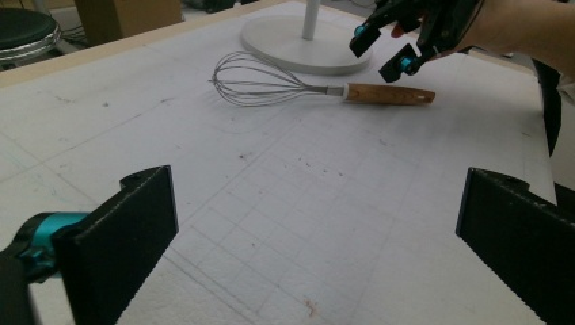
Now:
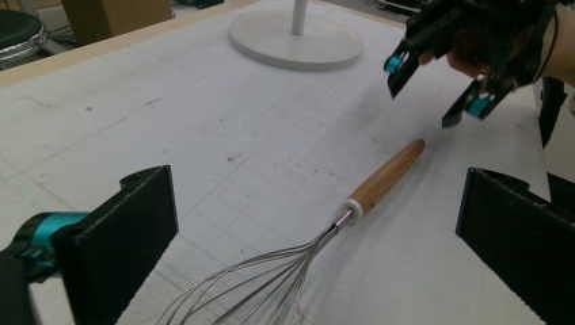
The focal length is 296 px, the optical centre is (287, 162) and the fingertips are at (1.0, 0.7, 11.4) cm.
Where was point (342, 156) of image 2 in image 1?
[351, 157]
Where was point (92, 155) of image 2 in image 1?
[109, 148]
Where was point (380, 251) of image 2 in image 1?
[388, 249]
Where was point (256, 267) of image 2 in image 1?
[268, 261]
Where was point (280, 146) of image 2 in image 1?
[290, 146]
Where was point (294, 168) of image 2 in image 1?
[305, 167]
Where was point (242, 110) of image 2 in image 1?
[253, 110]
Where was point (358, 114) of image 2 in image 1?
[367, 117]
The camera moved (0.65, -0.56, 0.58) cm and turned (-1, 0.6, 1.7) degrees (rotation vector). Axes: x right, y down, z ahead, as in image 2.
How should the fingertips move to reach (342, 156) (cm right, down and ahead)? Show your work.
Match in image 1: (351, 157)
Lens distortion: small
With the camera's turn undone = (351, 157) rotated by (1, -0.6, -1.7) degrees = (348, 150)
Disparity in x = 348 - 342 = 6 px, too small to triangulate
Depth ~ 27.8 cm
Right of the camera = (x - centre x) * depth / focal length = (342 - 287) * 27.8 / 296 = 5.2 cm
Down from the camera = (y - centre y) * depth / focal length = (156 - 162) * 27.8 / 296 = -0.6 cm
From the fingertips = (right, down, depth) - fingertips = (5.2, -0.6, 27.8) - (1.0, 0.7, 11.4) = (4.2, -1.3, 16.4) cm
Between the fingers? no
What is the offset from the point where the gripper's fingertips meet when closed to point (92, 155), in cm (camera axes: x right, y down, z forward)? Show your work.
Match in image 1: (109, 148)
Lens distortion: small
With the camera's turn undone = (109, 148) rotated by (1, -0.6, -1.7) degrees = (104, 148)
Disparity in x = 104 - 92 = 12 px
Pixels from centre = 104 - 287 = -183 px
Depth = (focal length * move right - pixels from centre * move ahead) / disparity = (296 * 0.65 - (-183) * 0.58) / 12 = (192.4 - (-106.14)) / 12 = 298.54 / 12 = 24.9 cm
Right of the camera ~ -16.6 cm
Down from the camera ~ -0.7 cm
From the fingertips = (right, down, depth) - fingertips = (-16.6, -0.7, 24.9) - (1.0, 0.7, 11.4) = (-17.6, -1.4, 13.5) cm
Between the fingers? no
